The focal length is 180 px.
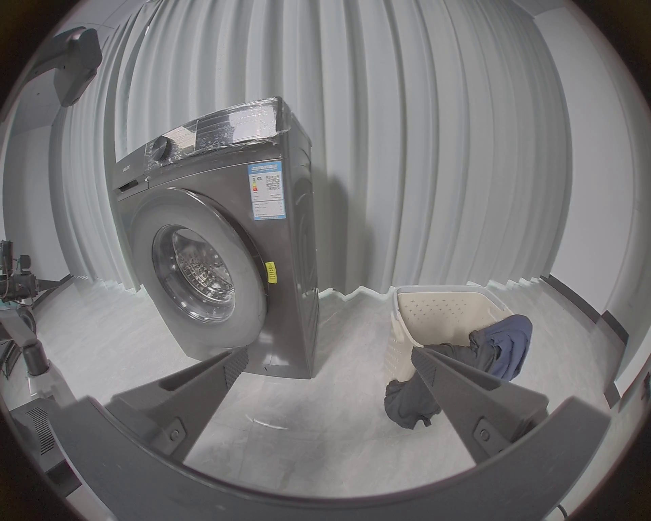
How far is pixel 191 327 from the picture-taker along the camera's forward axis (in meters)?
0.475

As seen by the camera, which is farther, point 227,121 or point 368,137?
point 368,137

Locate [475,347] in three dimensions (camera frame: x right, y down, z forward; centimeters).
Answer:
(34.9, 20.4, 30.7)

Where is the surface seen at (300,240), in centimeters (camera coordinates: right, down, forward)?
(-6.1, -4.8, 43.1)

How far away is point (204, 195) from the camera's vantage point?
327 mm

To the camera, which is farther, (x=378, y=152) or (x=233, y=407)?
(x=378, y=152)

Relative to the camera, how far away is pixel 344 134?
0.708 meters

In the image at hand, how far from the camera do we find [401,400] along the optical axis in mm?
357

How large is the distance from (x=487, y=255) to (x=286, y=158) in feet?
4.512

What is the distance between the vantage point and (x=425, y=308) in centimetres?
56.8

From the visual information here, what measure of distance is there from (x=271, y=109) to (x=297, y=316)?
0.463 meters

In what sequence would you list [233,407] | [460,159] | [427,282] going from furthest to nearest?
[427,282] → [460,159] → [233,407]

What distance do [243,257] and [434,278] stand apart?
3.689 ft

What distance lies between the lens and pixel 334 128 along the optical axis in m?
0.726

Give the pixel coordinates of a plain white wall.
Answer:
[597, 204]

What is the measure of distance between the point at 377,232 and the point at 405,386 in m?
0.753

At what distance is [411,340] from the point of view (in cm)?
35.9

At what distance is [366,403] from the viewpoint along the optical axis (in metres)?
0.501

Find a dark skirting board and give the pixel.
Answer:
(576, 302)
